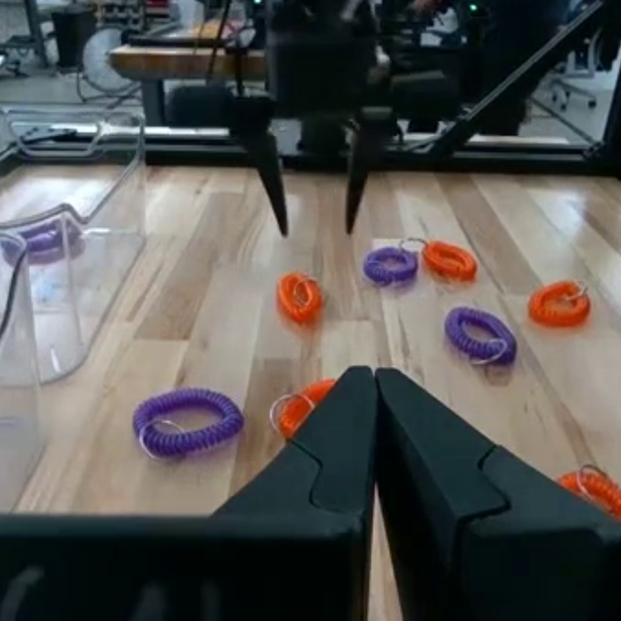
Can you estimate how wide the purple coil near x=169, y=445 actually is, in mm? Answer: 52 millimeters.
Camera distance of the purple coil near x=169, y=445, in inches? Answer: 11.6 inches.
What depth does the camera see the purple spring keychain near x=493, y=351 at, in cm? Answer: 37.4 centimeters.
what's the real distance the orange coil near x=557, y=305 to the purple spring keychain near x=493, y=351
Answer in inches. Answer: 3.5 inches.
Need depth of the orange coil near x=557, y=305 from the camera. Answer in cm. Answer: 43.0 centimeters.
